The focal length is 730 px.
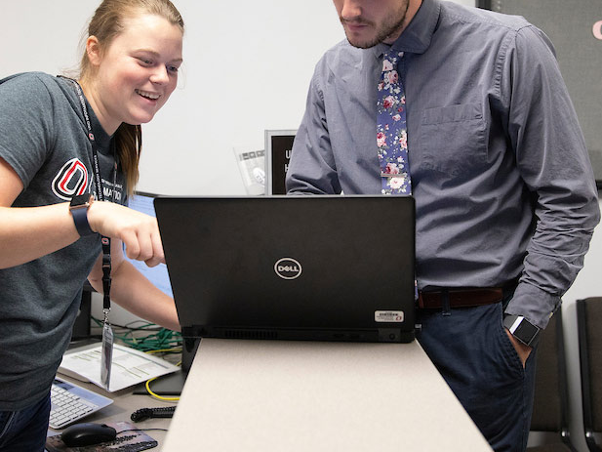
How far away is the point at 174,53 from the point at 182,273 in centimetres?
54

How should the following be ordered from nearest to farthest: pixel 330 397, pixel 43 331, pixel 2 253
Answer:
pixel 330 397 < pixel 2 253 < pixel 43 331

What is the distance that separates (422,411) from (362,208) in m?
0.27

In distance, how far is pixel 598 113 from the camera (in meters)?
2.53

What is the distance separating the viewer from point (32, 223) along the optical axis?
1028mm

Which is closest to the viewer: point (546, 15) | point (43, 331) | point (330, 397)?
point (330, 397)

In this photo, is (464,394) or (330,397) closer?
(330,397)

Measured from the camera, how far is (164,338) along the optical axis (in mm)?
2403

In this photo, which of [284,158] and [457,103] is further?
[284,158]

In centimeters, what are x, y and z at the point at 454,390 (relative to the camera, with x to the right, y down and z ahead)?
(27, 29, 132)

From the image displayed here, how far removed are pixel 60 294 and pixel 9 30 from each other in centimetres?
159

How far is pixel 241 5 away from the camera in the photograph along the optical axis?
2.55m

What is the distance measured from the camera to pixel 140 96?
134 cm

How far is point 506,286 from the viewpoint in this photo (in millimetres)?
1361

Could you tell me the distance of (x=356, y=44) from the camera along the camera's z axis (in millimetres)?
1326

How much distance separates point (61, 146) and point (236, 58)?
4.75 ft

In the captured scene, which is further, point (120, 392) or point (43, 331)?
point (120, 392)

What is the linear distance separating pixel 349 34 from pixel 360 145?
222mm

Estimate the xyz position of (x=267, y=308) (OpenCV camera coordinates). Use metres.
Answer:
(-0.05, 0.11, 1.02)

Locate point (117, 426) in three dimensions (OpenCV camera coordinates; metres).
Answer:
(-0.41, 0.44, 1.66)

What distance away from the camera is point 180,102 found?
2582 mm

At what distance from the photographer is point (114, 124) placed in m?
1.38

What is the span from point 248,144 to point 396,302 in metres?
1.69
